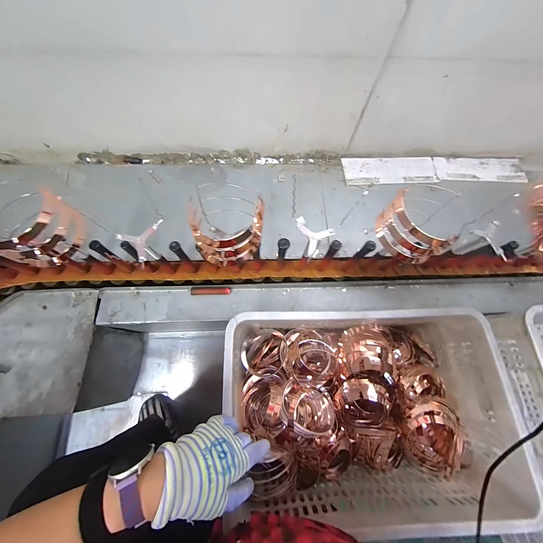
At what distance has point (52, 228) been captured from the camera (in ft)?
1.15

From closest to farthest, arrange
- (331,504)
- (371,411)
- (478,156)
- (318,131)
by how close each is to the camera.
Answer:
(331,504), (371,411), (318,131), (478,156)

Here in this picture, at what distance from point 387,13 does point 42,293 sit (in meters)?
0.93

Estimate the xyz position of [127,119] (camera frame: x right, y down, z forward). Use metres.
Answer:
(-0.468, -0.495, 0.765)

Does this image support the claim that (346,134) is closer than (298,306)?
No

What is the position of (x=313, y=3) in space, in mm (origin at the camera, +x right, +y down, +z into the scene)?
(77, -489, 429)

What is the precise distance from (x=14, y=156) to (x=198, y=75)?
2.011 feet

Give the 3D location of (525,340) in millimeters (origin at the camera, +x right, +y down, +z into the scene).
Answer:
(538, 146, 499)

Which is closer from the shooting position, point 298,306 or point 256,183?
point 298,306

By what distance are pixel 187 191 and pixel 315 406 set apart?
0.65m

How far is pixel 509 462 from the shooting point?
41.4 cm

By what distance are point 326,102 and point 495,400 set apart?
750 millimetres

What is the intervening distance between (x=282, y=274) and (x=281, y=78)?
1.451ft

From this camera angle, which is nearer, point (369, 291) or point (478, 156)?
point (369, 291)

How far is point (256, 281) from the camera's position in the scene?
623 mm

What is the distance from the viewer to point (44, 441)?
57.4cm

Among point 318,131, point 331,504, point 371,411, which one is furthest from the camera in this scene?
point 318,131

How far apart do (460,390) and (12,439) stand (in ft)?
3.29

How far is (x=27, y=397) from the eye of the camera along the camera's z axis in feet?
1.59

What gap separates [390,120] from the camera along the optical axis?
67.0 cm

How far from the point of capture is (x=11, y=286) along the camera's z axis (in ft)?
1.80

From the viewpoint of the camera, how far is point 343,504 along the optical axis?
0.42 metres

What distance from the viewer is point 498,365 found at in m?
0.46
